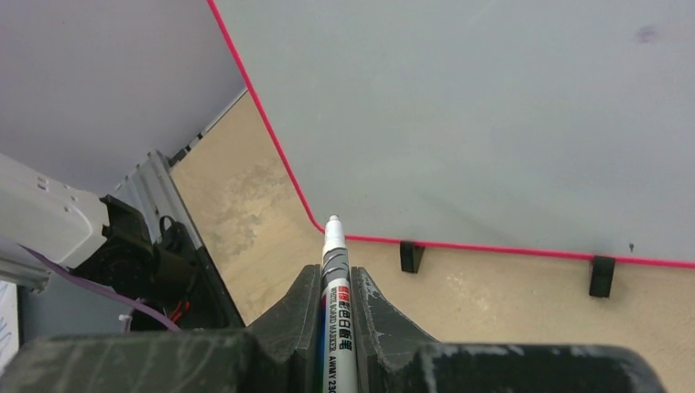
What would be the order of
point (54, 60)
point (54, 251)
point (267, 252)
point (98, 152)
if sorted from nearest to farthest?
point (54, 251) → point (267, 252) → point (54, 60) → point (98, 152)

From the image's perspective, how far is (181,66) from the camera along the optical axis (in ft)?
2.109

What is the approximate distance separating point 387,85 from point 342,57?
0.035 metres

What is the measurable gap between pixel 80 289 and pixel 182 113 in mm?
332

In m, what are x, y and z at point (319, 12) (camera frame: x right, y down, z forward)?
(-0.018, -0.115, 0.251)

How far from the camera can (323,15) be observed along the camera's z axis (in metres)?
0.251

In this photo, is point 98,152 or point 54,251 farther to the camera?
point 98,152

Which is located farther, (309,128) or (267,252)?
(267,252)

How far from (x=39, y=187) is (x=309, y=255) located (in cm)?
25.8

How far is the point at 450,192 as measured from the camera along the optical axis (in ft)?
1.023

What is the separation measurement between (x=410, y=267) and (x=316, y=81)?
7.40 inches

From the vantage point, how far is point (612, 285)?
299 mm

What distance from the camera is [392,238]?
379 millimetres

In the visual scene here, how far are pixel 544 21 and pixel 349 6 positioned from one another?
111 millimetres

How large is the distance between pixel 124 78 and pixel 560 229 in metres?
0.622

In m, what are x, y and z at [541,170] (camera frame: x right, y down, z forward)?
(0.131, -0.017, 0.270)

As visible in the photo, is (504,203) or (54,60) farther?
(54,60)

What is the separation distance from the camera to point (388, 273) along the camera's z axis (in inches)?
15.28

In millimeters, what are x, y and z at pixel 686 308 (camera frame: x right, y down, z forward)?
(235, 78, 273)

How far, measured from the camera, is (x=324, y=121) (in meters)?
0.307

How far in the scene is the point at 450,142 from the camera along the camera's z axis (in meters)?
0.279

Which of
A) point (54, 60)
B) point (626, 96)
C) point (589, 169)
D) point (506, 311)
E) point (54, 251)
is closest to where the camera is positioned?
point (626, 96)

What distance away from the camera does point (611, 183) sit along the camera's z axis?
258mm
